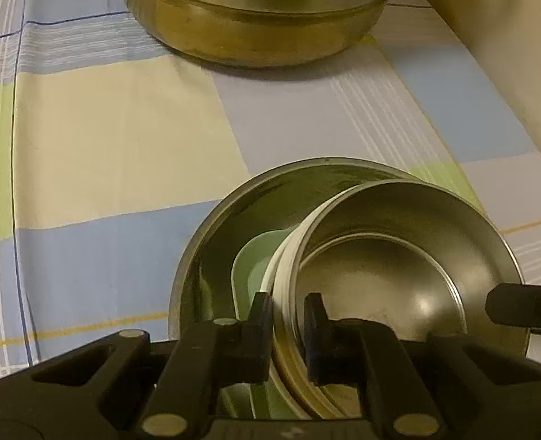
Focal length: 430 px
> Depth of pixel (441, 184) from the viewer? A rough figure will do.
The camera is 33 centimeters from pixel (441, 184).
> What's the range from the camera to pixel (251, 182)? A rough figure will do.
26 centimeters from the camera.
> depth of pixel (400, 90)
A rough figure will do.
Around 38 centimeters.
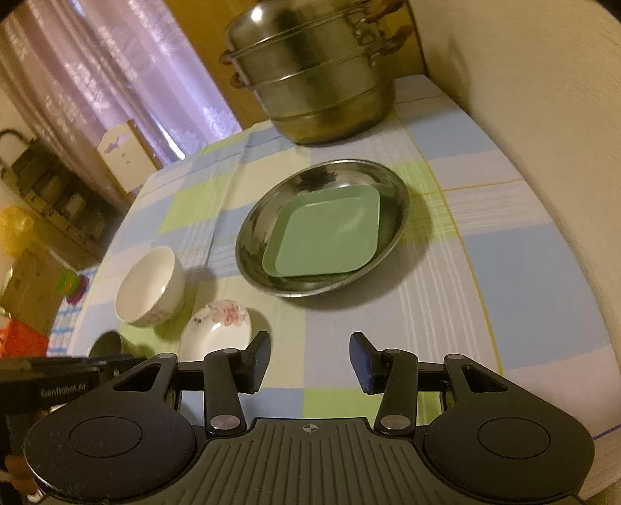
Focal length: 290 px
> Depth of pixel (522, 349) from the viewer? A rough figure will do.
The camera is 19 centimeters from pixel (522, 349).
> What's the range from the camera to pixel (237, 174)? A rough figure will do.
56 centimeters from the camera.
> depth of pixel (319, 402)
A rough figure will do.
Around 24 centimeters.
